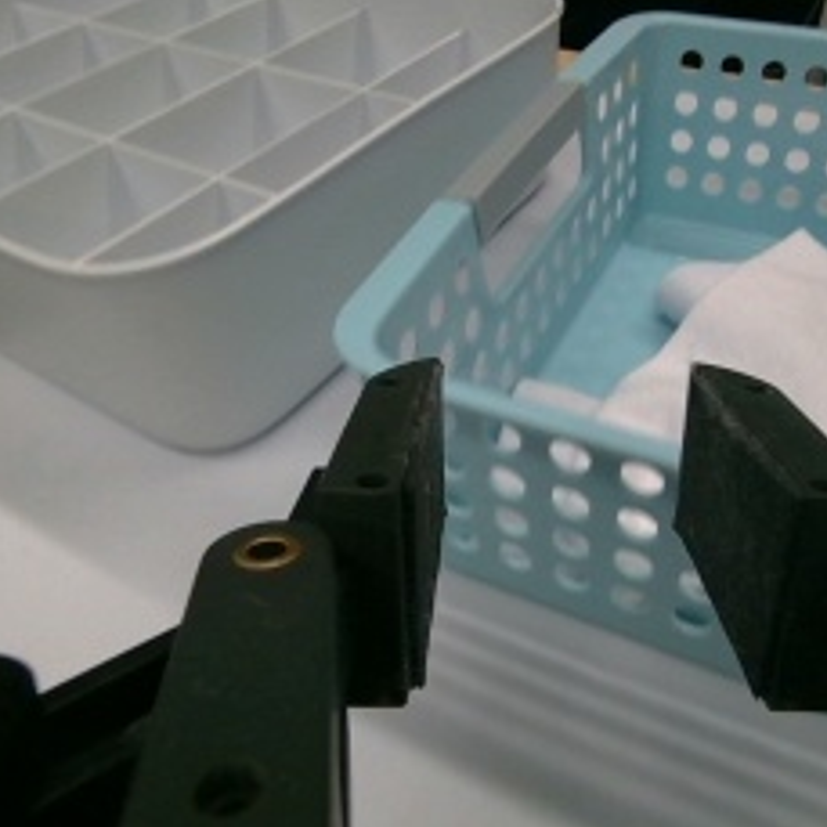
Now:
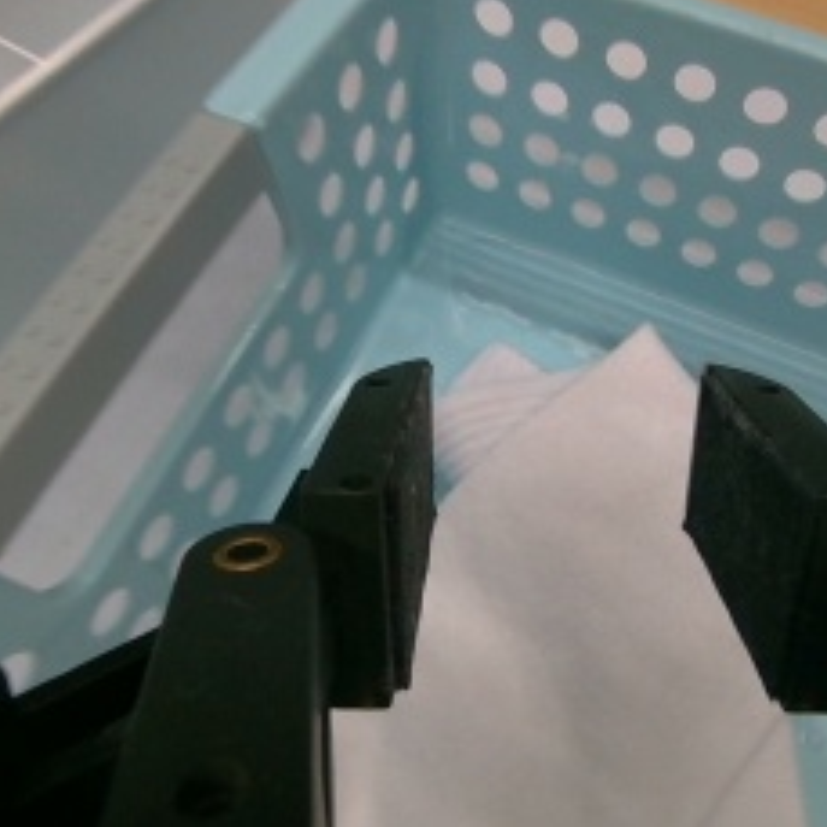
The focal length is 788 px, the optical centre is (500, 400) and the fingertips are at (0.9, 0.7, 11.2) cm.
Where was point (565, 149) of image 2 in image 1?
[734, 144]
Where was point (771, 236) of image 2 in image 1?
out of view
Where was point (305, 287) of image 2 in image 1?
[588, 205]
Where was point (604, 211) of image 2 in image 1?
[760, 185]
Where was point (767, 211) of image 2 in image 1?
out of view
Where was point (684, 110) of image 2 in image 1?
[812, 99]
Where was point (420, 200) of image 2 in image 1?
[636, 196]
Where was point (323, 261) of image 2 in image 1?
[597, 193]
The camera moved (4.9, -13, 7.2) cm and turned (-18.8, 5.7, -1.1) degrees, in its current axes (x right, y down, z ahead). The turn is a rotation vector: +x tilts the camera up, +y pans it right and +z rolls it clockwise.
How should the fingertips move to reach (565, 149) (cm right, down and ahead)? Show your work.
Same point in image 1: (734, 144)
Lens distortion: small
Corrected for the turn = (734, 144) rotated by (18.8, -5.7, 1.1) degrees = (693, -172)
Parallax in y = -172 - 149 = -321 px
Pixels from centre = -172 - 400 = -572 px
Depth = (focal length * move down - pixels from centre * move ahead) / parallax = (788 * (-13) - (-572) * 7.2) / (-321) = (-10244 - (-4118.4)) / (-321) = -6125.6 / (-321) = 19.1 cm
Right of the camera = (x - centre x) * depth / focal length = (565 - 500) * 19.1 / 788 = 1.6 cm
Down from the camera = (y - centre y) * depth / focal length = (149 - 400) * 19.1 / 788 = -6.1 cm
From the fingertips = (right, down, depth) - fingertips = (1.6, -6.1, 19.1) - (0.9, 0.7, 11.2) = (0.7, -6.8, 7.9) cm
Would closing now pinch that exact spot? no
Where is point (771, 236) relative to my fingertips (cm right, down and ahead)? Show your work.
Same point in image 1: out of view, so can't triangulate
Estimated depth ~ 18.4 cm
Right of the camera = (x - centre x) * depth / focal length = (771 - 500) * 18.4 / 788 = 6.3 cm
Down from the camera = (y - centre y) * depth / focal length = (236 - 400) * 18.4 / 788 = -3.8 cm
From the fingertips = (right, down, depth) - fingertips = (6.3, -3.8, 18.4) - (0.9, 0.7, 11.2) = (5.4, -4.5, 7.2) cm
Would closing now pinch that exact spot? no
